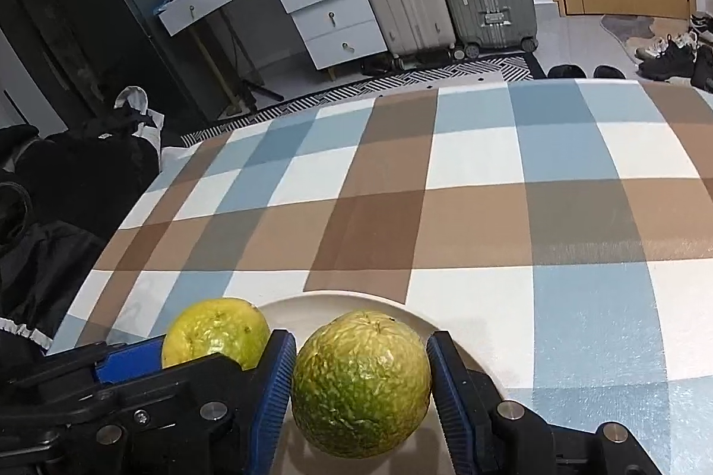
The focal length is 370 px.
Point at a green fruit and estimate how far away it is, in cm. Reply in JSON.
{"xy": [361, 385], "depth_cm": 9.6}
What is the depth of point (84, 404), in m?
0.075
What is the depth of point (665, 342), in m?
0.118
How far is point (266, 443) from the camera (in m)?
0.075
